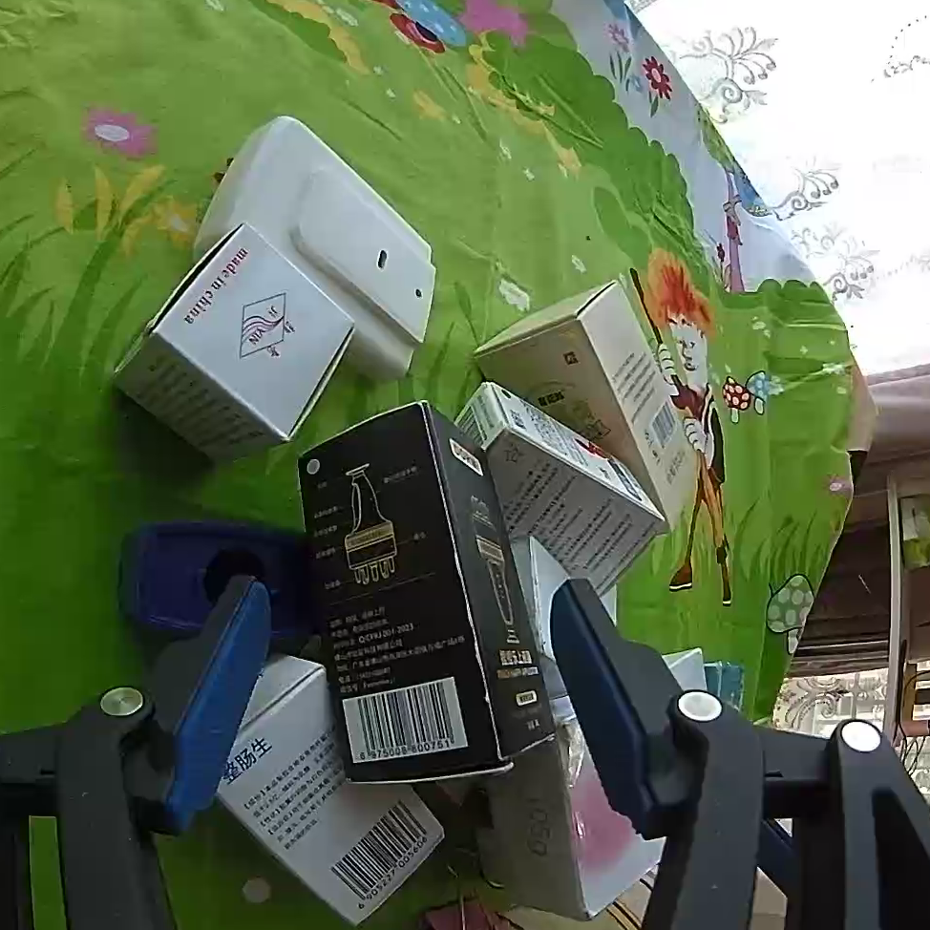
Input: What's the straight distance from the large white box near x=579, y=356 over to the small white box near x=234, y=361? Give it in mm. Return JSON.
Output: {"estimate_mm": 128}
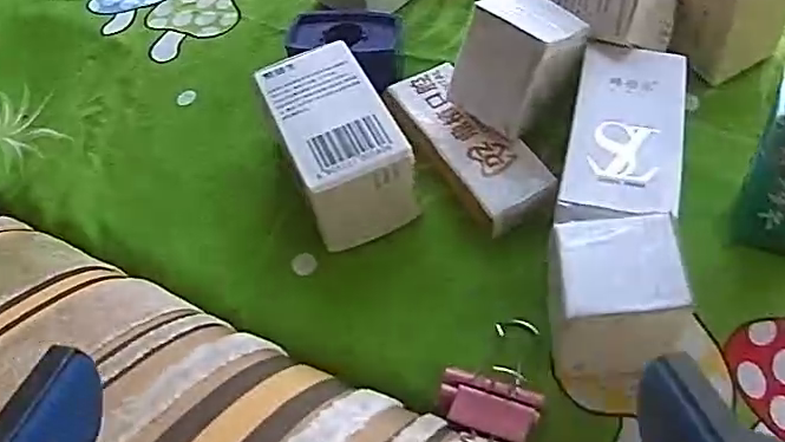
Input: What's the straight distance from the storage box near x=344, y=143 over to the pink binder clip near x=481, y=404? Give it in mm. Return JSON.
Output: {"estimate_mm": 101}
